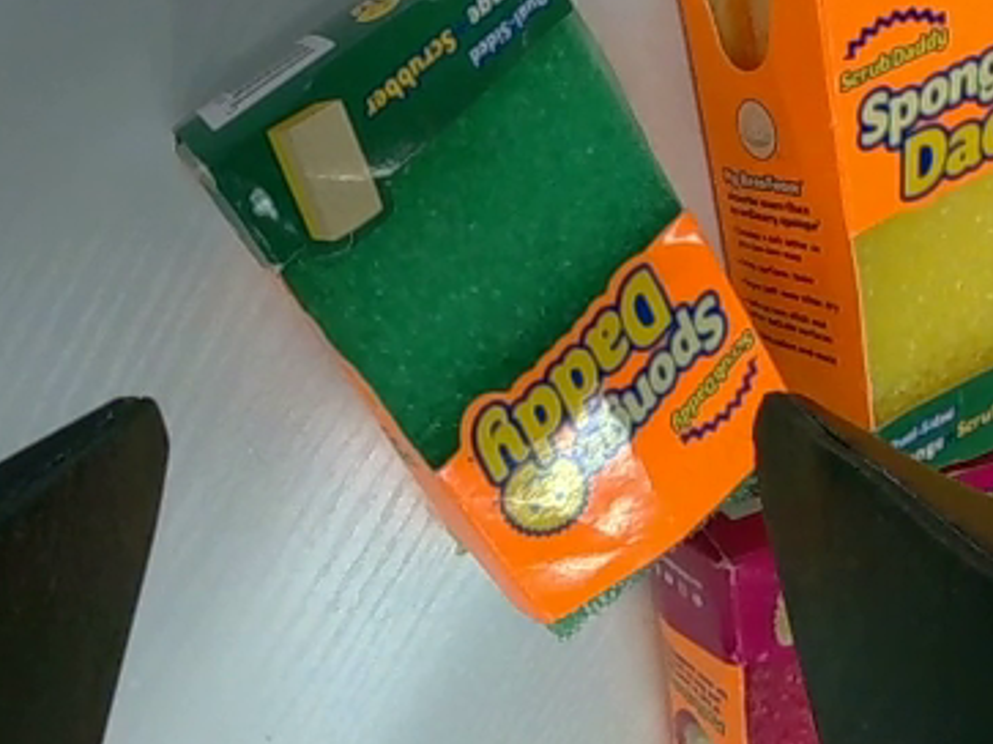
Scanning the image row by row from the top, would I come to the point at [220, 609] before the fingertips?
no
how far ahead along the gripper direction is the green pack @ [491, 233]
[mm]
50 millimetres
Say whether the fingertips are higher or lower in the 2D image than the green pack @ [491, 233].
lower
